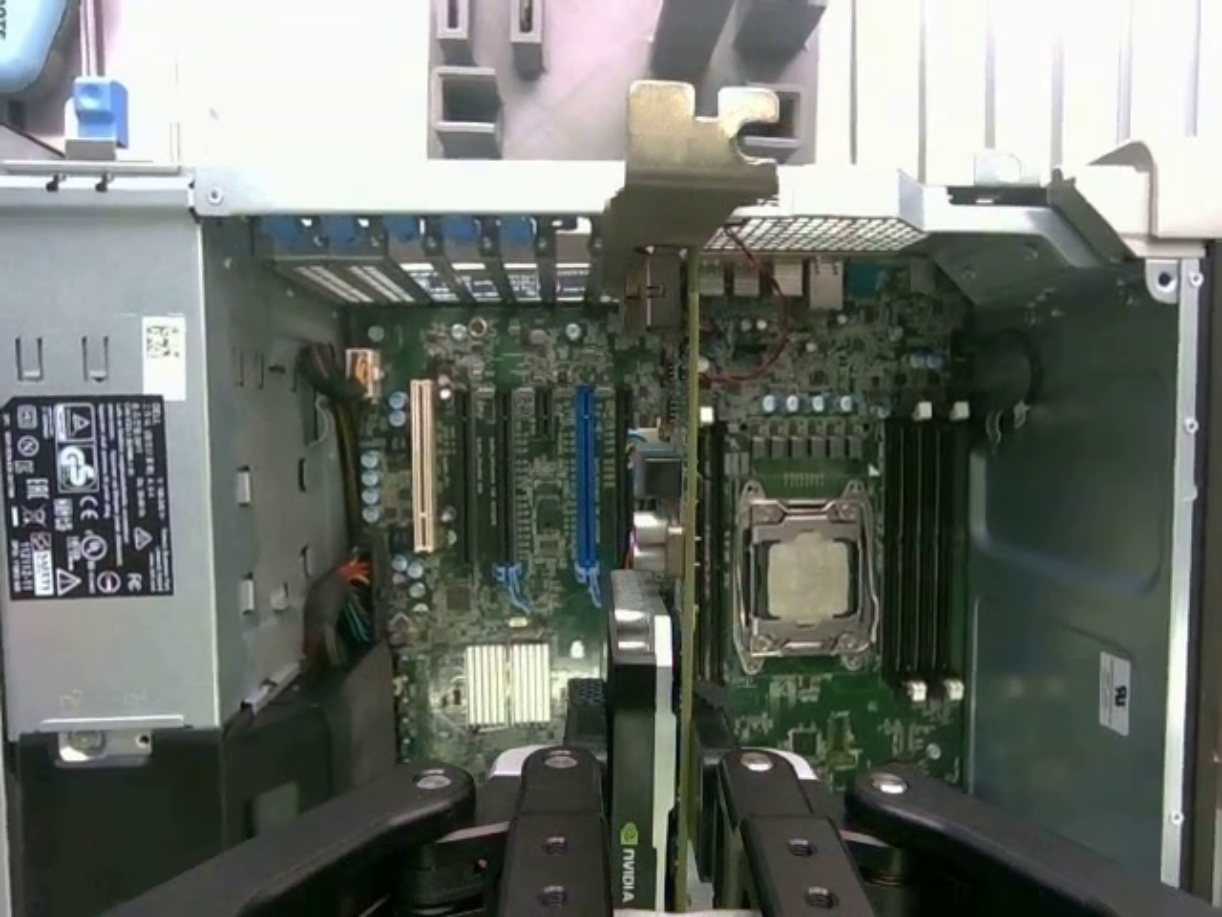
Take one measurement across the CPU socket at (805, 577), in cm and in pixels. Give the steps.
Physical size: about 8.2 cm
Edge pixels: (805, 501), (805, 656)
Size in the image = 656 - 501 = 155 px
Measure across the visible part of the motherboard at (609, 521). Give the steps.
Physical size: about 31.5 cm
Edge pixels: (361, 521), (961, 521)
Size in the image = 961 - 361 = 600 px
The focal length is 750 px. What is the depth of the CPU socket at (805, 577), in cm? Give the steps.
Distance = focal length * physical size / size in the image = 750 * 8.2 / 155 = 39.7 cm
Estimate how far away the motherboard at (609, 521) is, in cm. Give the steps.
Distance = focal length * physical size / size in the image = 750 * 31.5 / 600 = 39.4 cm
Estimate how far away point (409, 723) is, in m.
0.390
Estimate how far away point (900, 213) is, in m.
0.244
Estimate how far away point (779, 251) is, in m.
0.355
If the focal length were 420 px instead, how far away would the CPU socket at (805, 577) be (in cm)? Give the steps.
Distance = focal length * physical size / size in the image = 420 * 8.2 / 155 = 22.2 cm
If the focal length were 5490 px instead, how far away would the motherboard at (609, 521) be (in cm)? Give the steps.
Distance = focal length * physical size / size in the image = 5490 * 31.5 / 600 = 288.2 cm
